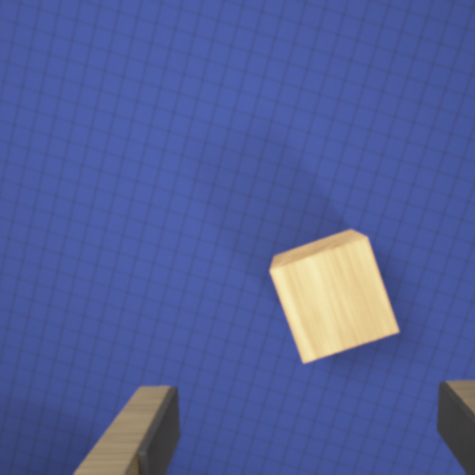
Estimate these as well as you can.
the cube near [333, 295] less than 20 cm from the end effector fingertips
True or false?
true
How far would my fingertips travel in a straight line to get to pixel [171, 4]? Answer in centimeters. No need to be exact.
approx. 27 cm
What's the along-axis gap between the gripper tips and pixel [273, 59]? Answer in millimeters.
approx. 176 mm
